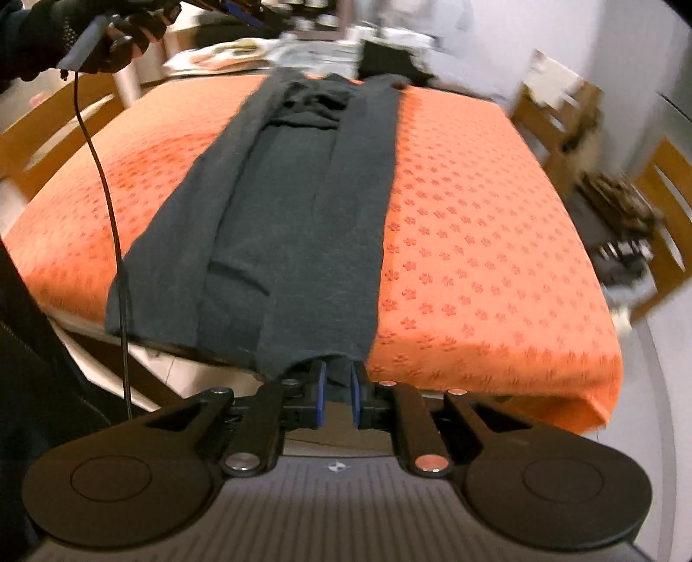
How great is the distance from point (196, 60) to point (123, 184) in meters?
0.486

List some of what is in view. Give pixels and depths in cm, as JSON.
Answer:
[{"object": "orange cloth", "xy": [467, 225], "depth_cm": 30.4}, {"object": "dark grey garment", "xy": [299, 208], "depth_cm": 30.1}]

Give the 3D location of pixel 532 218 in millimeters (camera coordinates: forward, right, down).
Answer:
(325, 229, -87)

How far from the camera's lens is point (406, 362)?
0.750 feet

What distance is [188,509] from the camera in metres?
0.040

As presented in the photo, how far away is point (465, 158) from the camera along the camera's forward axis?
0.387 m

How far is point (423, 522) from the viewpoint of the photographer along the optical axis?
0.132ft

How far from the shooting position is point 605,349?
223mm

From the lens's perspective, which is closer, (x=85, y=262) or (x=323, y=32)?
(x=85, y=262)

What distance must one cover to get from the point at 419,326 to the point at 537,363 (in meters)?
0.109

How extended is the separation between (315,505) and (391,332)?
0.186 m

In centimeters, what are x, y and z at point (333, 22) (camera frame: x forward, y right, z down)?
(80.1, -2.1, -90.8)

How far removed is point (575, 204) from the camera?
625 millimetres

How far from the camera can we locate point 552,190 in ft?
1.204

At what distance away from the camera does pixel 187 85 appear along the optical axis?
56.6cm

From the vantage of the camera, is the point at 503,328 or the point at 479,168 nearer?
the point at 503,328

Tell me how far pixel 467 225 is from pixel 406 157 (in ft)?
0.435

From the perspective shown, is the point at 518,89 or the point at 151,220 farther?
the point at 518,89
